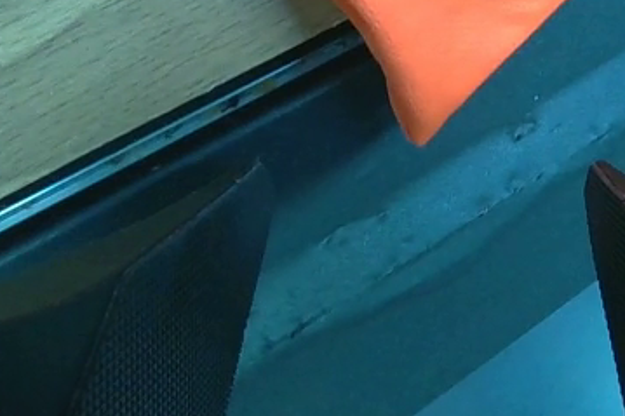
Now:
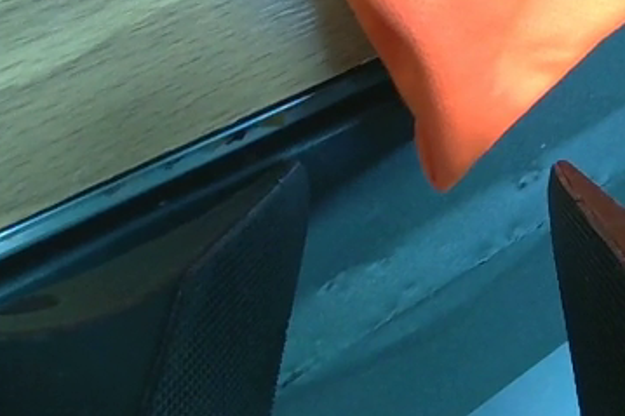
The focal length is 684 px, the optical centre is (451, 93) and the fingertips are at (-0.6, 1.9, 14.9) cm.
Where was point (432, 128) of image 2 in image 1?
[398, 86]
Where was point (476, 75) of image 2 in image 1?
[435, 31]
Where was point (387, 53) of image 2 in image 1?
[351, 14]
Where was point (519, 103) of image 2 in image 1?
[492, 56]
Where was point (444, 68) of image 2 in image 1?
[397, 27]
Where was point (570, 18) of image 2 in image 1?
out of view
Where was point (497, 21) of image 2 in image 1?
out of view
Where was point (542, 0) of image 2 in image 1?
out of view
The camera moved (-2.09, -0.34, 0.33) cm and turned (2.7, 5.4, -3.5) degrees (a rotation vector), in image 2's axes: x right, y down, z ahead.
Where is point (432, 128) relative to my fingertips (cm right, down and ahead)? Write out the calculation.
In image 1: (398, 86)
Lens distortion: small
Without the rotation = (398, 86) rotated by (-2.7, -5.4, 3.5) degrees = (332, 113)
Disparity in x = 332 − 432 = -100 px
Pixels from centre = 332 − 451 = -119 px
Depth = (focal length × move right − pixels from centre × move ahead) ÷ disparity = (684 × (-2.09) − (-119) × 0.33) ÷ (-100) = (-1429.56 − (-39.27)) ÷ (-100) = -1390.29 ÷ (-100) = 13.9 cm
Right of the camera = (x − centre x) × depth ÷ focal length = (432 − 451) × 13.9 ÷ 684 = -0.4 cm
Down from the camera = (y − centre y) × depth ÷ focal length = (128 − 93) × 13.9 ÷ 684 = 0.7 cm
From the fingertips = (right, down, depth) − fingertips = (-0.4, 0.7, 13.9) − (-0.6, 1.9, 14.9) = (0.2, -1.2, -1.0) cm
Would closing now pinch that exact spot? maybe
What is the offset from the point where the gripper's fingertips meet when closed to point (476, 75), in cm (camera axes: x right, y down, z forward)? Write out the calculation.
In image 1: (435, 31)
Lens distortion: small
Without the rotation = (435, 31) rotated by (-2.7, -5.4, 3.5) degrees = (373, 60)
Disparity in x = 373 − 476 = -103 px
Pixels from centre = 373 − 451 = -78 px
Depth = (focal length × move right − pixels from centre × move ahead) ÷ disparity = (684 × (-2.09) − (-78) × 0.33) ÷ (-103) = (-1429.56 − (-25.74)) ÷ (-103) = -1403.82 ÷ (-103) = 13.6 cm
Right of the camera = (x − centre x) × depth ÷ focal length = (476 − 451) × 13.6 ÷ 684 = 0.5 cm
Down from the camera = (y − centre y) × depth ÷ focal length = (75 − 93) × 13.6 ÷ 684 = -0.4 cm
From the fingertips = (right, down, depth) − fingertips = (0.5, -0.4, 13.6) − (-0.6, 1.9, 14.9) = (1.1, -2.3, -1.3) cm
Would closing now pinch that exact spot? no
